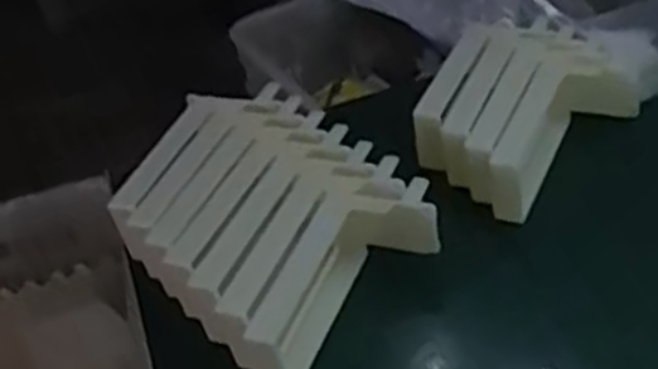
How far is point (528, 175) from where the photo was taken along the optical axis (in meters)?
0.57

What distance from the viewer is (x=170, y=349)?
25.94 inches

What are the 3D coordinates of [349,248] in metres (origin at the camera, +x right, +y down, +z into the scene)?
(0.013, 0.040, 0.540)

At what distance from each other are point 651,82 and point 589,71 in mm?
71

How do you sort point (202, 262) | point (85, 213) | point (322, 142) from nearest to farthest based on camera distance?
point (202, 262)
point (322, 142)
point (85, 213)

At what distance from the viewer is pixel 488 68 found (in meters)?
0.62

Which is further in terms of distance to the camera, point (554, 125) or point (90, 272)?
point (90, 272)

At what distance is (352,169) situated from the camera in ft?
1.83

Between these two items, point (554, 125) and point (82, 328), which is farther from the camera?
point (82, 328)

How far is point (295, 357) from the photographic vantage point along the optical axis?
0.51 metres

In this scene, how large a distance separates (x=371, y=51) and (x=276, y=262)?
716mm

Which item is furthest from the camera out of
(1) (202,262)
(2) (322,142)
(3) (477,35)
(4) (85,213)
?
(4) (85,213)

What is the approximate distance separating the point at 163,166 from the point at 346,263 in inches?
5.54

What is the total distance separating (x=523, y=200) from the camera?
0.56 metres

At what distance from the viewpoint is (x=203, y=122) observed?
2.034ft

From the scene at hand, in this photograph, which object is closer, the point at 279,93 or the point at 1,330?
the point at 279,93

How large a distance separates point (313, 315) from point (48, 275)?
496 millimetres

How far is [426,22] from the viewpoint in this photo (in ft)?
3.63

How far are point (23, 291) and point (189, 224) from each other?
0.46 m

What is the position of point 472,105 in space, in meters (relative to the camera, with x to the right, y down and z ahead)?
(0.098, -0.055, 0.597)

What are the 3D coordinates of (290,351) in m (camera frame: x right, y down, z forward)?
(-0.022, 0.097, 0.508)

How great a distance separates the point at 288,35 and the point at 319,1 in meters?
0.06

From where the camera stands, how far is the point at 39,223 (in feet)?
2.95
